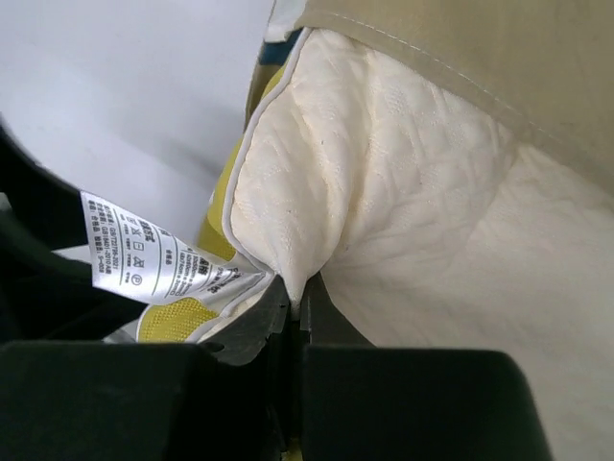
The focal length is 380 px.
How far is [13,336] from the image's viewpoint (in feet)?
0.607

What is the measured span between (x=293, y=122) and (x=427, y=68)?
0.060 metres

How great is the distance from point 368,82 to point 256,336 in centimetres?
11.5

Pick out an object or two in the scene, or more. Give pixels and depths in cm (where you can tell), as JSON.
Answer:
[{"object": "pillow", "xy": [413, 192]}, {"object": "white care label", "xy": [154, 264], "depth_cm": 14.2}]

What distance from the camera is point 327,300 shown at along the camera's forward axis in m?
0.107

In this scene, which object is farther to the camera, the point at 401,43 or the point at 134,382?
the point at 401,43

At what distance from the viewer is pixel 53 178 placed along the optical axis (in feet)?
0.833

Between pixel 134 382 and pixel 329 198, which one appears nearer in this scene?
pixel 134 382

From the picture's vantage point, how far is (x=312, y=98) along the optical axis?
0.473 feet

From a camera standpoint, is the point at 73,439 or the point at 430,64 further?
the point at 430,64

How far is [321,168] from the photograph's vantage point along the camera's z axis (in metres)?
0.139

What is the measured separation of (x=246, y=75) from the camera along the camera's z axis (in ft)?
1.094

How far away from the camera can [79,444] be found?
0.094ft

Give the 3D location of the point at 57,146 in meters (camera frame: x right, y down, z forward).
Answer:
(-0.304, -0.095, 0.437)

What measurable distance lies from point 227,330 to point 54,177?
0.785ft

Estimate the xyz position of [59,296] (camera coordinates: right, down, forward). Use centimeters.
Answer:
(-13.7, 3.7, 19.8)

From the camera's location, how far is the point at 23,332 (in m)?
0.190

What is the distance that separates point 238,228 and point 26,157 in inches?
7.69
